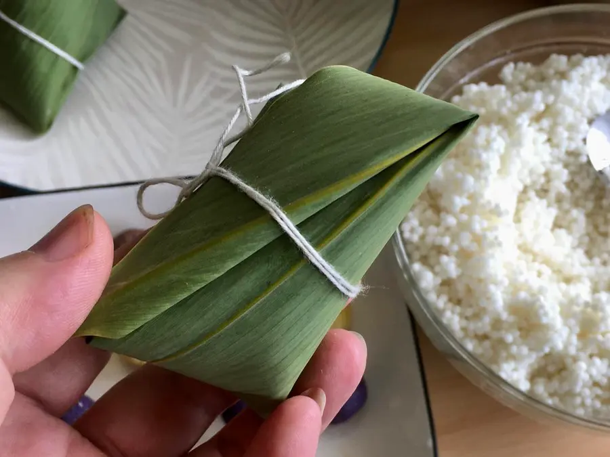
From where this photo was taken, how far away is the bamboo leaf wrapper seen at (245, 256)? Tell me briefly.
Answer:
About 21.4 cm.
